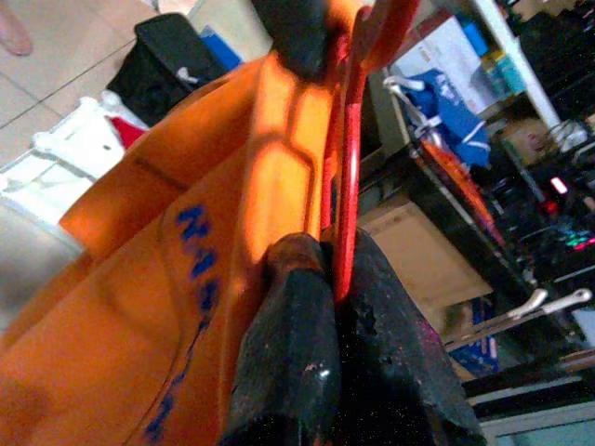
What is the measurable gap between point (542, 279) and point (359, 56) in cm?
121.3

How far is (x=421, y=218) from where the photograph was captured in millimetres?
954

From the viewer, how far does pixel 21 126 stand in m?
0.936

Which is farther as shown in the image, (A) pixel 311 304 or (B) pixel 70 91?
(B) pixel 70 91

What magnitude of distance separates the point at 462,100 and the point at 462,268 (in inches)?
21.56

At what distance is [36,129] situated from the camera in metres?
0.956

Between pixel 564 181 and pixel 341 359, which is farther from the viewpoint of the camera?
pixel 564 181

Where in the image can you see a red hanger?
(350,177)

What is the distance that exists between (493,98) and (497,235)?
591 mm

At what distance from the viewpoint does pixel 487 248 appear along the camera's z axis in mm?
964

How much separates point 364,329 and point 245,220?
0.051 metres

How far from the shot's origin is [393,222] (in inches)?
38.32

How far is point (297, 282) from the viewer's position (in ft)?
0.225

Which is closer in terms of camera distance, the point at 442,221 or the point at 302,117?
the point at 302,117

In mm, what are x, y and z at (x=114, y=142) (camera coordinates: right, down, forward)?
(-494, -207, 1029)

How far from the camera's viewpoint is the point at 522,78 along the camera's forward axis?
113.8cm

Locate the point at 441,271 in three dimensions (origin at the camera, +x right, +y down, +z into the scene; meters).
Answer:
(0.421, 0.154, 1.077)

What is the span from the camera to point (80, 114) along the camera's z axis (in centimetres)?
98.9
